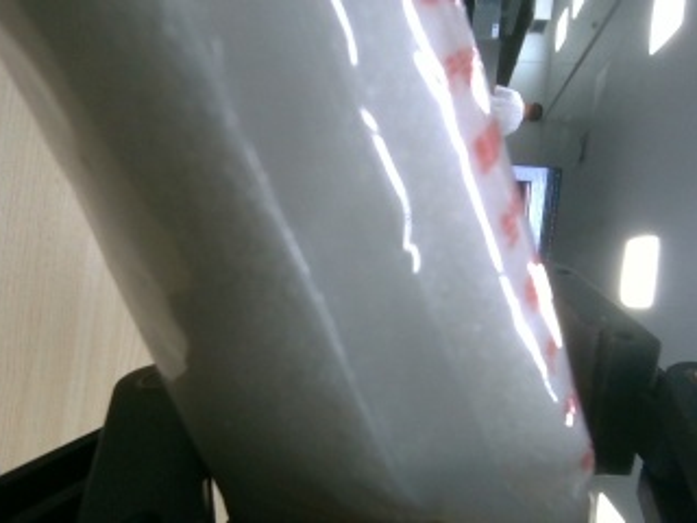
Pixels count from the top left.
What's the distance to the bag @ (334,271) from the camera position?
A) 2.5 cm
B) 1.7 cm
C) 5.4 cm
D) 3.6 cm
C)
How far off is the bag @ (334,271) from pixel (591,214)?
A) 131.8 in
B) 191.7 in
A)
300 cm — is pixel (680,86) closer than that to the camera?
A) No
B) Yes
B)
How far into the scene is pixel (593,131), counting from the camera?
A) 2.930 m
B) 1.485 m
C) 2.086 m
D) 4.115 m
A)
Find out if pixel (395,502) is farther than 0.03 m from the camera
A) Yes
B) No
A)
